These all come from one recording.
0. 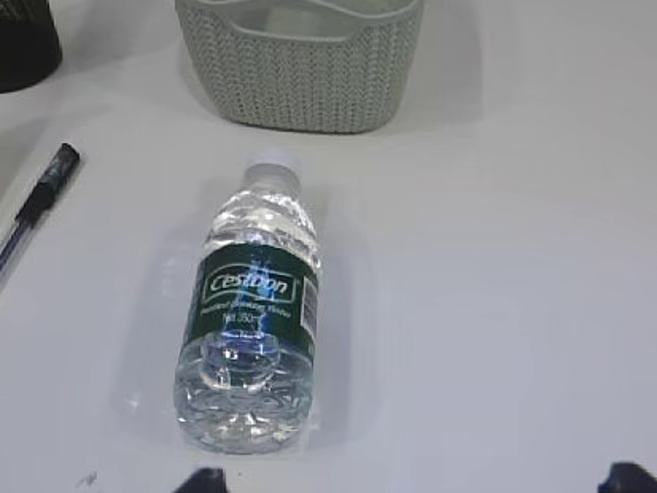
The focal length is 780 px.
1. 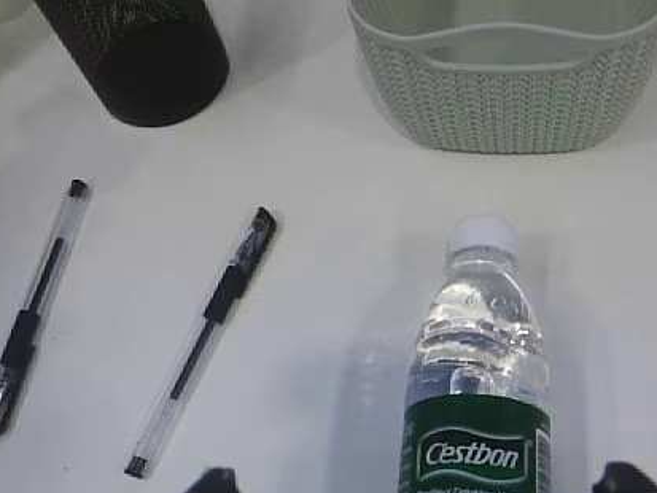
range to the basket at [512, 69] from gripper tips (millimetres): 265
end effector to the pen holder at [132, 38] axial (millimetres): 335
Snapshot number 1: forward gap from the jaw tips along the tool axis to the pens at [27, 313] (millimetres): 271
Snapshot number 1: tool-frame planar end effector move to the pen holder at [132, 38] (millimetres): left by 138; up by 40
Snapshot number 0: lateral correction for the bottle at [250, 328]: left
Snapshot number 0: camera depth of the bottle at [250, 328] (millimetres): 339
